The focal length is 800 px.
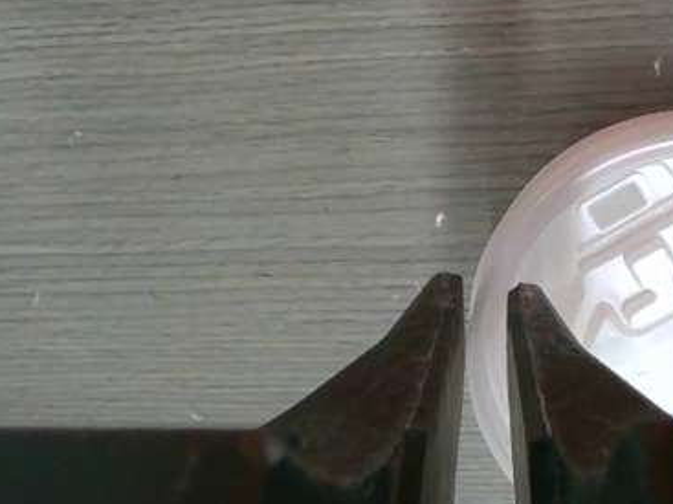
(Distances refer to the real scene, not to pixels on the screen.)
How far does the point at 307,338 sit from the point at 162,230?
4.6 cm

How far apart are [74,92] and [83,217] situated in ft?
0.11

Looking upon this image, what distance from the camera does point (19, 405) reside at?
249mm

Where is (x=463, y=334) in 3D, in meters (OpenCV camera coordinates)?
(0.023, 0.015, 0.146)

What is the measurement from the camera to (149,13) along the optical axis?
0.20 metres

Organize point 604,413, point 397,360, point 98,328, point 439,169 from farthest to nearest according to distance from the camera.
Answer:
1. point 98,328
2. point 439,169
3. point 397,360
4. point 604,413

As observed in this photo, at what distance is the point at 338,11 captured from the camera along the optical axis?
18.2 centimetres

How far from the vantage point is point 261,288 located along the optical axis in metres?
0.21

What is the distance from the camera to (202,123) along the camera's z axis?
202 millimetres

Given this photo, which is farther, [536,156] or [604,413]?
[536,156]

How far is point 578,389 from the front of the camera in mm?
90

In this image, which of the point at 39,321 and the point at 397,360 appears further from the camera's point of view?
the point at 39,321

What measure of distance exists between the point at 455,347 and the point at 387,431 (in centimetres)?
4.6

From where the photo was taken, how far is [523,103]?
0.578 ft

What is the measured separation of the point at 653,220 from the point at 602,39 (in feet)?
0.16

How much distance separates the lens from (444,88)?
0.592 ft

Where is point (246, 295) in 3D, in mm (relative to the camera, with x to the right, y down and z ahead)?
(-22, 11, 215)

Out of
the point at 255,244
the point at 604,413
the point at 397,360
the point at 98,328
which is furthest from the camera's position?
the point at 98,328

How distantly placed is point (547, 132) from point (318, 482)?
14.7cm

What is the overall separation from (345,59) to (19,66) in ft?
0.27

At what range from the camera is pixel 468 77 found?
0.18 m

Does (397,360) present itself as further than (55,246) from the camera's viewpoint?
No

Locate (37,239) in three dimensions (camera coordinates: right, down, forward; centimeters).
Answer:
(-7.6, -0.4, 22.7)
